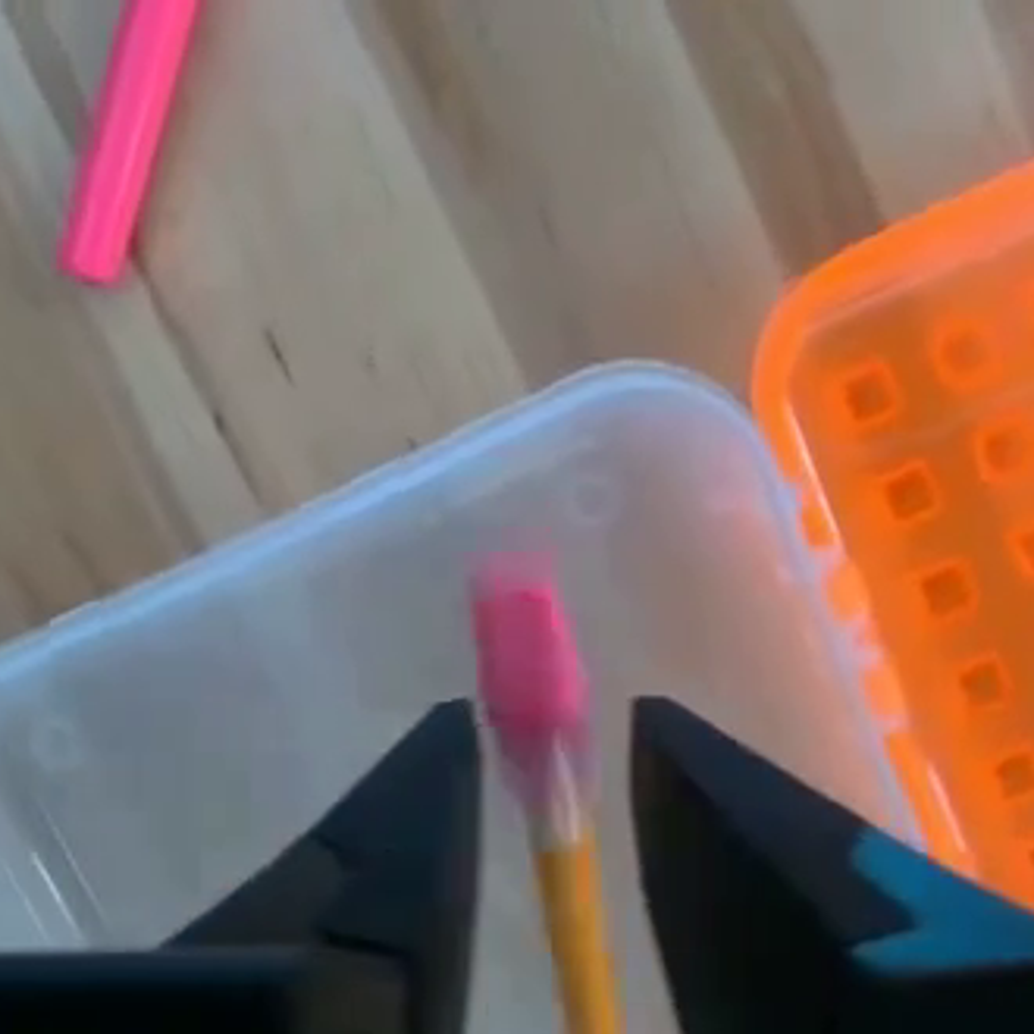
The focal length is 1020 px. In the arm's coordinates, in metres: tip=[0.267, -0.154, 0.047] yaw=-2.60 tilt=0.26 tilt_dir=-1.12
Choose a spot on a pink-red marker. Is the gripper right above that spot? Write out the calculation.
Pink-red marker: at (114, 205)
Spot straight below the gripper: (533, 658)
Offset right in the image ≈ -0.062 m
Offset up in the image ≈ 0.068 m
Image right, in the arm's axes = (cos(yaw), sin(yaw)) = (cos(-2.60), sin(-2.60)) = (-0.857, -0.516)
Image up, in the arm's axes = (-sin(yaw), cos(yaw)) = (0.516, -0.857)
Move = offset right × image right + offset up × image up = -0.062 × (-0.857, -0.516) + 0.068 × (0.516, -0.857) = (0.088, -0.026) m
Target = tip + move = (0.267, -0.154) + (0.088, -0.026) = (0.355, -0.180) m
Length of the move = √(0.088² + (-0.026)²) = 0.092 m
Lined up (within 0.02 m)? 0.092 ≥ 0.02, so no
